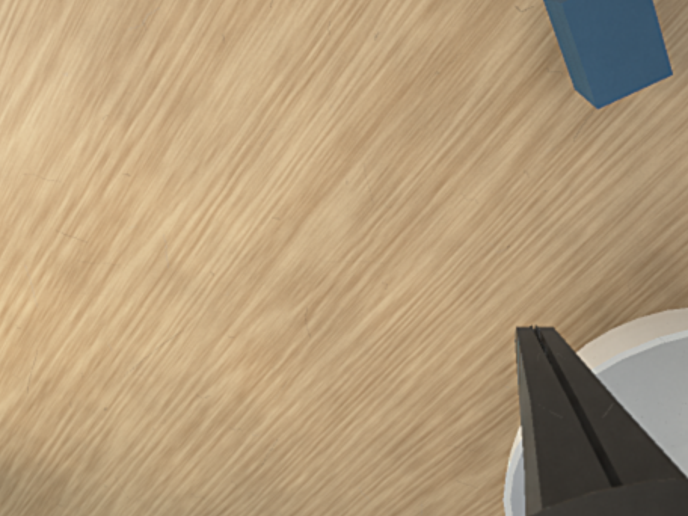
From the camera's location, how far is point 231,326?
29.9cm

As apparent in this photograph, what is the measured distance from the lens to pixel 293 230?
0.889 feet

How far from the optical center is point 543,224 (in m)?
0.252

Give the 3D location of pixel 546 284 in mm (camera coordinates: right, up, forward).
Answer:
(96, -12, 264)

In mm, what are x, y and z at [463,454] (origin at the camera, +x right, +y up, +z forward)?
(68, -110, 316)

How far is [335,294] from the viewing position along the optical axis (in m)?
0.283

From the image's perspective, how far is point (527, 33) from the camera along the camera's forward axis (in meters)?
0.220

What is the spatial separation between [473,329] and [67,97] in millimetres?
203

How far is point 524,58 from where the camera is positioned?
0.224 meters

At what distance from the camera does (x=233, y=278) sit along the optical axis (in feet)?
0.940

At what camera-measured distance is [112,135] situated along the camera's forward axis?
264 millimetres
